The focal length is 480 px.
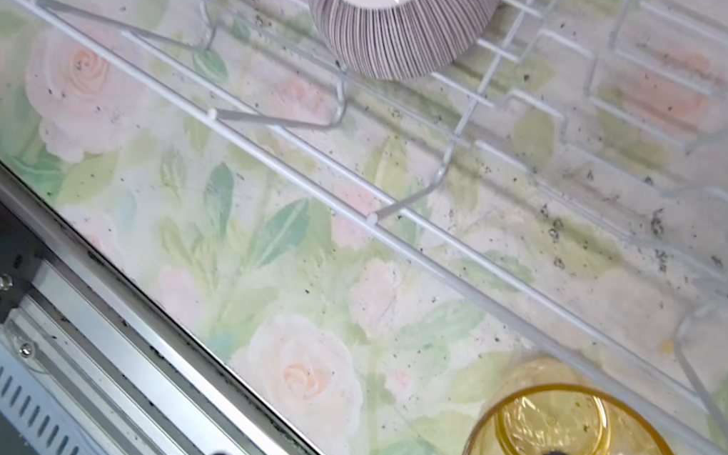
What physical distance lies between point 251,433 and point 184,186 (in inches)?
6.36

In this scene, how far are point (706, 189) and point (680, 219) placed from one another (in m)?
0.019

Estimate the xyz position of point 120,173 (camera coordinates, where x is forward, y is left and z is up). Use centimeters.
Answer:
(35.6, 17.6, 3.7)

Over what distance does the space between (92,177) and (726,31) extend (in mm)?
415

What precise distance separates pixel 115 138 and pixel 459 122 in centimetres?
25.0

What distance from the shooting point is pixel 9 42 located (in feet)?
1.276

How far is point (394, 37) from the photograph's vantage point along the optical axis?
0.235 meters

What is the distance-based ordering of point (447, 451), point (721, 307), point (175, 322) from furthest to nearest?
point (175, 322) → point (447, 451) → point (721, 307)

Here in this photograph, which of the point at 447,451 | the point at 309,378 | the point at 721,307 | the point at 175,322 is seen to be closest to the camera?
the point at 721,307

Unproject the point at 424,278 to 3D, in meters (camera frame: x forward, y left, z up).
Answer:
(0.289, -0.037, -0.029)

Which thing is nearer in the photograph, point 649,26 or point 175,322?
point 649,26

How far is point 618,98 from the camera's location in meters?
0.257

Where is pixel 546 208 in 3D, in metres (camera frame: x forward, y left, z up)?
(0.268, -0.104, 0.010)

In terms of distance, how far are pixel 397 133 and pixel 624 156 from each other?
0.427 feet

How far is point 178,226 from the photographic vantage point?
1.117 ft

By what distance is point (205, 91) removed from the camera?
0.335 metres

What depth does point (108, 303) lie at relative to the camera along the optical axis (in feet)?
1.177

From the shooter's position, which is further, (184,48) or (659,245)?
(184,48)

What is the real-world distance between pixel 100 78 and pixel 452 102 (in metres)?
0.262

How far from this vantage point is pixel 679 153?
0.814ft

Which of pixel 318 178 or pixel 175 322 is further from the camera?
pixel 175 322

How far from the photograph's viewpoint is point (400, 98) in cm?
29.4

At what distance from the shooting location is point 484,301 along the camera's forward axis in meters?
0.226
